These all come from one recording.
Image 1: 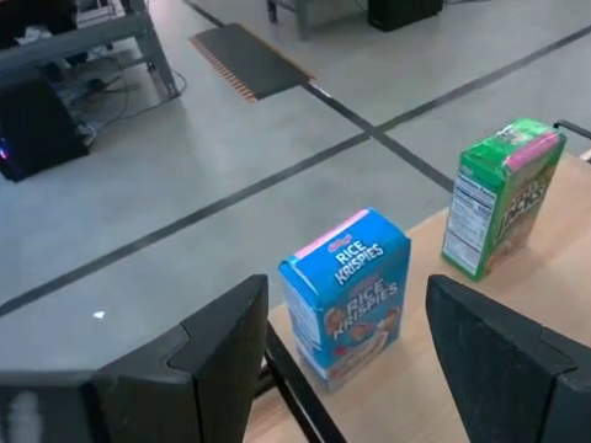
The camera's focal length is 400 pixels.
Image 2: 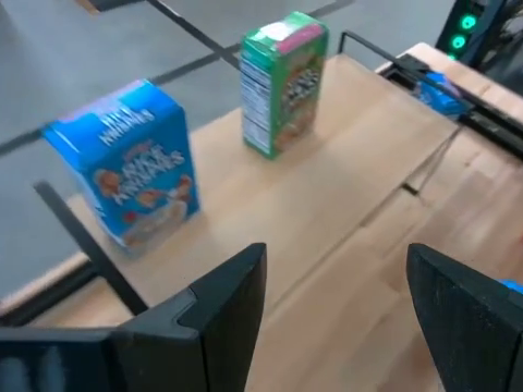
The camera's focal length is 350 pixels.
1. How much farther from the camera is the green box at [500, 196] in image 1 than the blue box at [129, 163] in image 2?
5.6 centimeters
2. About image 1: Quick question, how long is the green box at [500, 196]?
Approx. 13.7 centimeters
